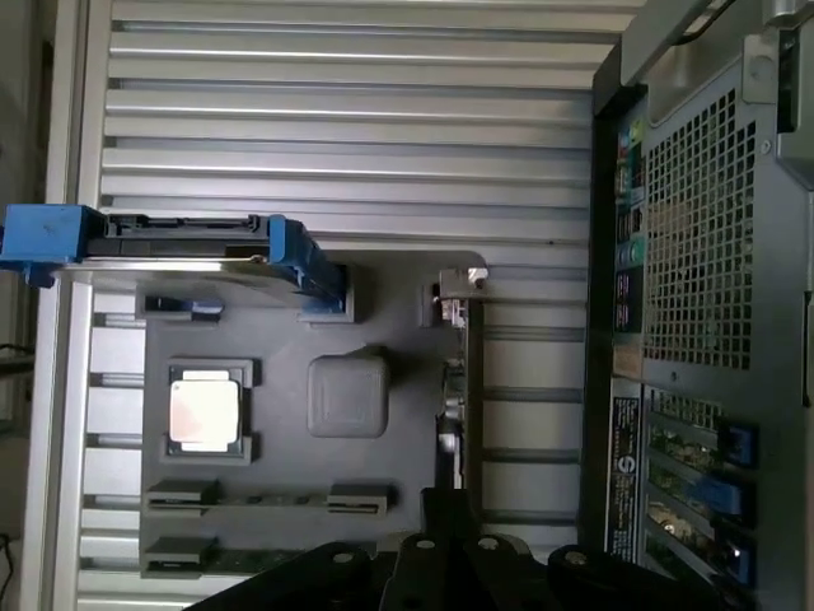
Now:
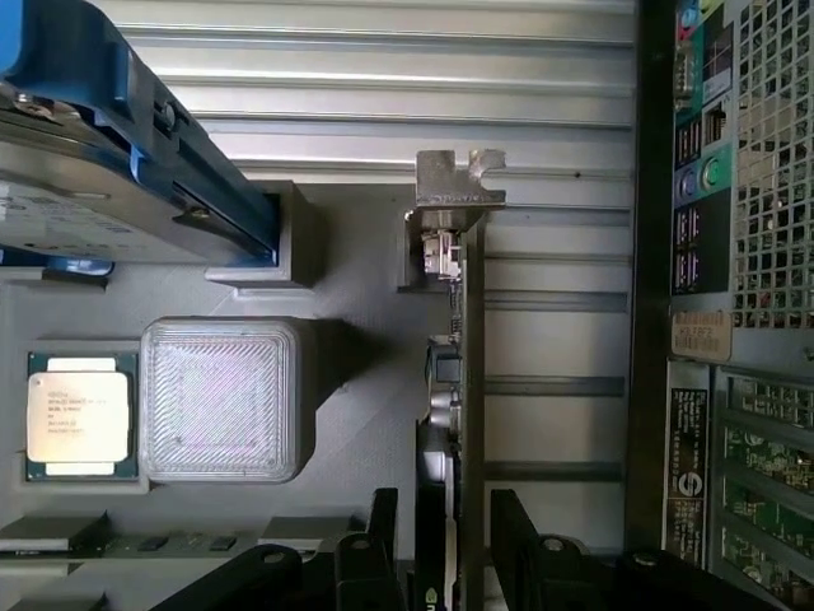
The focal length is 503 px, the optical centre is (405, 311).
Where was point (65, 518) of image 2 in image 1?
[191, 481]
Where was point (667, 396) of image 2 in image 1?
[610, 402]
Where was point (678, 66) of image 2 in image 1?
[618, 174]
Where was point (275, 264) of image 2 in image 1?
[342, 310]
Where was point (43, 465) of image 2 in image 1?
[180, 443]
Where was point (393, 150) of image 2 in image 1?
[415, 224]
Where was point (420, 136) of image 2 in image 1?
[436, 214]
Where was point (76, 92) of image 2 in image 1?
[293, 262]
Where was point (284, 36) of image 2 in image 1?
[342, 144]
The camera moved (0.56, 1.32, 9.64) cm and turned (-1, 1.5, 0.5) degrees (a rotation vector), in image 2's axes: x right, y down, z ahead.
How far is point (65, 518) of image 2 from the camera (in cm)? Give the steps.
Same point in image 1: (191, 481)
Lens distortion: small
Corrected for the turn = (191, 481) rotated by (1, -1.5, -0.5) degrees = (178, 475)
Shift in x = 178 - 65 = 113 px
Pixels from centre = 178 - 405 = -227 px
Depth = (focal length * move right - pixels from centre * move ahead) / shift = (503 * 0.56 - (-227) * 9.64) / 113 = (281.68 - (-2188.28)) / 113 = 2469.96 / 113 = 21.9 cm
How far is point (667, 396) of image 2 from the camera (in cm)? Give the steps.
Same point in image 1: (610, 402)
Lens distortion: small
Corrected for the turn = (610, 402) rotated by (1, -1.5, -0.5) degrees = (595, 390)
Shift in x = 595 - 667 = -72 px
Pixels from centre = 595 - 405 = 190 px
Depth = (focal length * move right - pixels from centre * move ahead) / shift = (503 * 0.56 - 190 * 9.64) / (-72) = (281.68 - 1831.6) / (-72) = -1549.92 / (-72) = 21.5 cm
